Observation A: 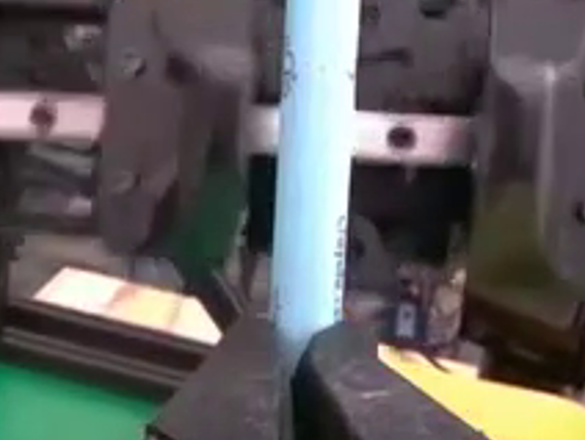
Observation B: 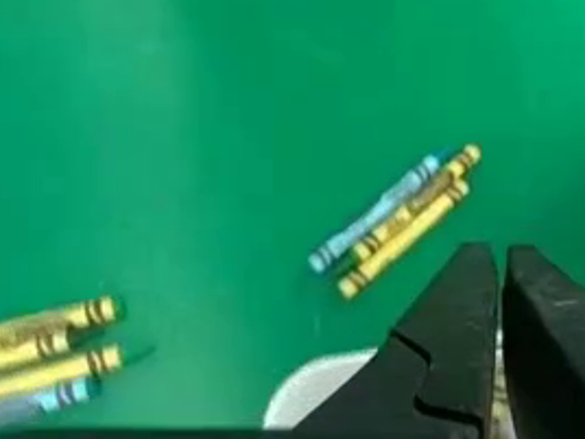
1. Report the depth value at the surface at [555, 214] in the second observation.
Approximately 0.328 m.
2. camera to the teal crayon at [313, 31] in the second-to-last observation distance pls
It's roughly 0.107 m from the lens.
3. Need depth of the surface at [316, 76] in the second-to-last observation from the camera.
It's about 0.107 m away.
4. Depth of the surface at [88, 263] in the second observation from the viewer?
I'd say 0.336 m.
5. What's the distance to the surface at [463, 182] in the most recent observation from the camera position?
0.329 m, roughly.
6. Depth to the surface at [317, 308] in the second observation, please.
It's 0.324 m away.
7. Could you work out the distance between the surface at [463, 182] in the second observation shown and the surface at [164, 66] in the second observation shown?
approx 0.157 m
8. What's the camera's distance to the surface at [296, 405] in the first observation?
The camera is 0.096 m from the surface at [296, 405] in the first observation.
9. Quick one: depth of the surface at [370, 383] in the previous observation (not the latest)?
Its depth is about 0.088 m.
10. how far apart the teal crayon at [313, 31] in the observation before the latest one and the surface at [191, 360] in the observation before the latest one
About 0.530 m apart.
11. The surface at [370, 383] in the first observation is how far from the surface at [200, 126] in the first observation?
Straight line: 0.098 m.
